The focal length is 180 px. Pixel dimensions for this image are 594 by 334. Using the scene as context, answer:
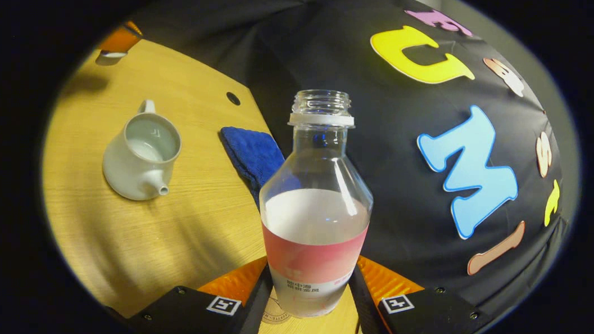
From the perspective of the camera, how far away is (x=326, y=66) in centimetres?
48.2

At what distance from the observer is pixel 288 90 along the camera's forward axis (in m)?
0.529

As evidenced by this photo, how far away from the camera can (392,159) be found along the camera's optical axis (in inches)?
16.93

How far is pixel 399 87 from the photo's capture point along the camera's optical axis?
426 millimetres

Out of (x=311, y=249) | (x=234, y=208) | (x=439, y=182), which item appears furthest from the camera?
(x=439, y=182)

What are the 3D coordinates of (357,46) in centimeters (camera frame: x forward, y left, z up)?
(43.8, -18.6, 45.6)

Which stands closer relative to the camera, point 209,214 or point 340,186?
point 340,186

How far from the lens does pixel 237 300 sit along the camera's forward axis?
0.206 feet

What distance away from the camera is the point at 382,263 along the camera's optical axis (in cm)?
41.3

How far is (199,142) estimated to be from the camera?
27.2cm

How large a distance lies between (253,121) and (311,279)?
1.686 feet

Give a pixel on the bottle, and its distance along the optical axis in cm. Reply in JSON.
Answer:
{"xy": [314, 208], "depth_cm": 7.1}

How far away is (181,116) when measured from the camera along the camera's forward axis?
0.266 meters

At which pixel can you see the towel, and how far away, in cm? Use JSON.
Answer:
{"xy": [252, 153], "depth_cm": 33.7}

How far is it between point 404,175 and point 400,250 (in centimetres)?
24.5

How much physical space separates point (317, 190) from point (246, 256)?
198 mm

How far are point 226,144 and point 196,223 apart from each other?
18.7cm

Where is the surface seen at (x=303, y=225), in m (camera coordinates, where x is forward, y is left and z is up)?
(0.070, -0.003, -0.027)

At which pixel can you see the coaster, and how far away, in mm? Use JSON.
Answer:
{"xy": [276, 311], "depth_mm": 166}

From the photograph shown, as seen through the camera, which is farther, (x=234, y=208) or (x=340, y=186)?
(x=234, y=208)

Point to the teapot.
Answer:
[140,157]
